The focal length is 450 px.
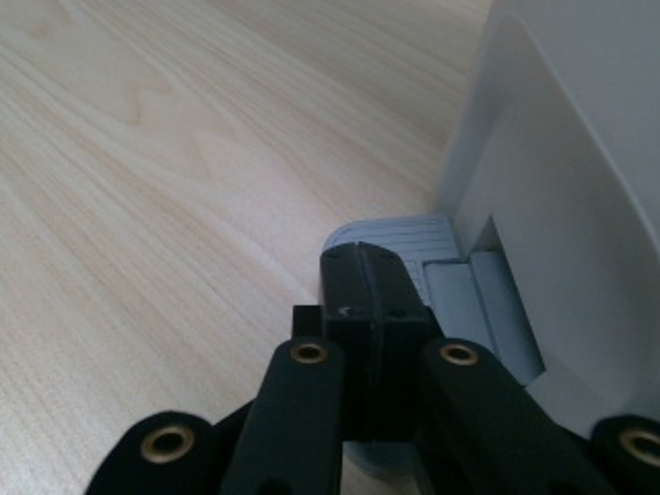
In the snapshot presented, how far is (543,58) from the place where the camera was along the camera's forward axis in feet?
0.24

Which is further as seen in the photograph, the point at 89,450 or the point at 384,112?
the point at 384,112

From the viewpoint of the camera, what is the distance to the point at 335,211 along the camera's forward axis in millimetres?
150

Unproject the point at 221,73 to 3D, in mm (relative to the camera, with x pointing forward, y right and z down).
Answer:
(193, -47, -76)

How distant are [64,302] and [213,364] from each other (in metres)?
0.04

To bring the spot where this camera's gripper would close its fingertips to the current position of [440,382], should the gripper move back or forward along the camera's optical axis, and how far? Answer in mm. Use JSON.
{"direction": "back", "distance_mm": 52}

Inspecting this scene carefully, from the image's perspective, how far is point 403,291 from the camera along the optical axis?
81mm

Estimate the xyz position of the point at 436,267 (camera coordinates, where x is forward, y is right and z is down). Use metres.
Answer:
(0.104, 0.024, 0.004)

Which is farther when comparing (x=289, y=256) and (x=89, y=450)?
(x=289, y=256)

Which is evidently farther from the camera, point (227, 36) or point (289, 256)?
point (227, 36)

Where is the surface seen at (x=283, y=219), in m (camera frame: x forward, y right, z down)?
(0.145, -0.015, -0.009)

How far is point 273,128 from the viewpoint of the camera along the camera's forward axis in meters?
0.17

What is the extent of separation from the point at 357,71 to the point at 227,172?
8.7cm

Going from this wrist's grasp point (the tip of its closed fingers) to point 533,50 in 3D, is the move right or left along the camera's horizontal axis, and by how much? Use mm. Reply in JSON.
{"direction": "right", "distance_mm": 29}

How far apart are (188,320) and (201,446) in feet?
0.24

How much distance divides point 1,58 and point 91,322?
142 millimetres

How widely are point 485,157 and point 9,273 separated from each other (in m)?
0.13

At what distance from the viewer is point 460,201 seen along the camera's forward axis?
4.37 inches

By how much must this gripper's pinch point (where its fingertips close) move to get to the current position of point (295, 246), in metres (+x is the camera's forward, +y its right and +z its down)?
(0.027, -0.015, -0.007)

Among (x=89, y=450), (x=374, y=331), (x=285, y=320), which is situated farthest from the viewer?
(x=285, y=320)

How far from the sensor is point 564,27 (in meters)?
0.07

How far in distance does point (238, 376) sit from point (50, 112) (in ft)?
0.42

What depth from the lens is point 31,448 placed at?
0.10m

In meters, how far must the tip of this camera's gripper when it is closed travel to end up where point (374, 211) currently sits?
0.04

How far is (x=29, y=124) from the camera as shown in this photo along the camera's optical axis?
0.16 m

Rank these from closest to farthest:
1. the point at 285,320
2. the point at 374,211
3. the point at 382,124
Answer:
the point at 285,320 → the point at 374,211 → the point at 382,124

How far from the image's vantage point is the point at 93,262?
12.7 centimetres
